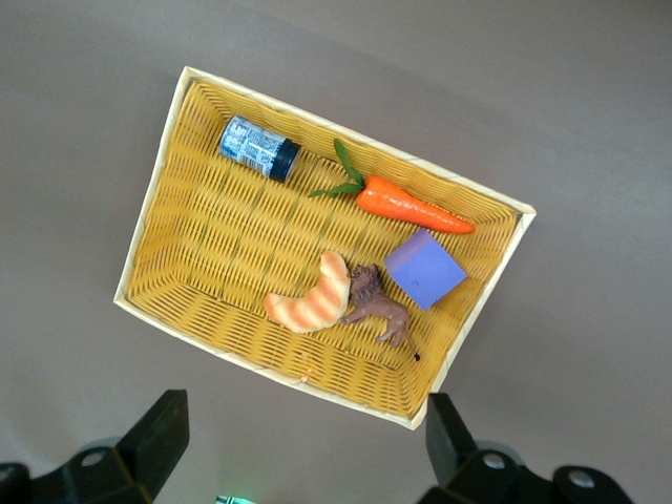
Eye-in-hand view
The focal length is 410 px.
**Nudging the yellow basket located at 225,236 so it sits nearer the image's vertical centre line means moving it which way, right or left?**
right

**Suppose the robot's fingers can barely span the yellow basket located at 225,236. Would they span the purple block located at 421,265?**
yes

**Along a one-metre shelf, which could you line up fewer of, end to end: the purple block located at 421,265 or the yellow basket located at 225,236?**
the yellow basket

